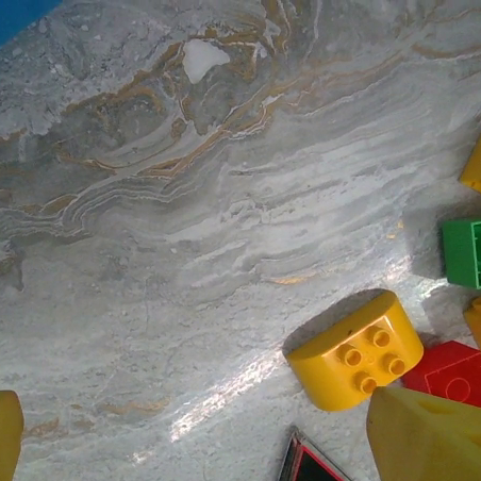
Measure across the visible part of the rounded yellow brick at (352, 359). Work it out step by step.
Physical size ≈ 6.0 cm
Opposite edges: (306, 390), (410, 321)
Size in the image = sqrt((410 - 306)^2 + (390 - 321)^2) = 125 px
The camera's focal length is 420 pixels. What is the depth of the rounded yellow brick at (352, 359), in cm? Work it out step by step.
Depth = focal length * physical size / size in the image = 420 * 6.0 / 125 = 20.2 cm
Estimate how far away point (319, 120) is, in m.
0.201
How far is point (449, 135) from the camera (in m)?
0.209
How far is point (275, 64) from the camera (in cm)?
19.6
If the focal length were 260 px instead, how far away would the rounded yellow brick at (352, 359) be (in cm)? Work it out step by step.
Depth = focal length * physical size / size in the image = 260 * 6.0 / 125 = 12.5 cm
